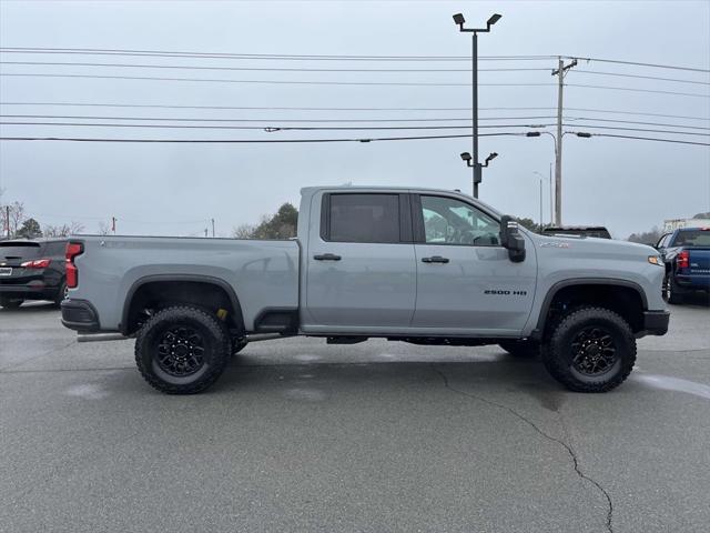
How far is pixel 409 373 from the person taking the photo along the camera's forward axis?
649 cm

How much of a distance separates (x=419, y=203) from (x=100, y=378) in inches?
164

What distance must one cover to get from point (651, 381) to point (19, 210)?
55.6 meters

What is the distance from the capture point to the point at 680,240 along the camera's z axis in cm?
1339

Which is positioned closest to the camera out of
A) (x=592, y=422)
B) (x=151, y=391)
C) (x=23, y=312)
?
(x=592, y=422)

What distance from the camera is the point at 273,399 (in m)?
5.45

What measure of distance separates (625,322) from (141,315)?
5.07m

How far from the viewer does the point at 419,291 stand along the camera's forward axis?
545 cm

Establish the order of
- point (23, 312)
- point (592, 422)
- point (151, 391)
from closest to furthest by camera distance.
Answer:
1. point (592, 422)
2. point (151, 391)
3. point (23, 312)

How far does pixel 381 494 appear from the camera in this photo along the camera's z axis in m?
3.44

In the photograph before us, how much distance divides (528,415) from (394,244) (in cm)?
205

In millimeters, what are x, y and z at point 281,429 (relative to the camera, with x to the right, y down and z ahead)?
(-623, 1372, 4598)

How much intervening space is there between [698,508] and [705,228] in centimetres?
1192

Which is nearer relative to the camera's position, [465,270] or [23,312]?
[465,270]

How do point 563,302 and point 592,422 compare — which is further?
point 563,302

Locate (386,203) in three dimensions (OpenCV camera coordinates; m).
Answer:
(0.33, -0.65, 5.68)

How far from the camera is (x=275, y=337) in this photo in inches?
229

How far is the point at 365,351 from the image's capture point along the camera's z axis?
7.80 metres

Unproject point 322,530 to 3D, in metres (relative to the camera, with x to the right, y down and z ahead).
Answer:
(-0.18, 1.47, 3.04)

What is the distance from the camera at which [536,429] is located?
460 cm

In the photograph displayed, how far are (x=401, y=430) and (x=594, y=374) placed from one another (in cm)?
236

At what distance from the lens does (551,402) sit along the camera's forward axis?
535 centimetres
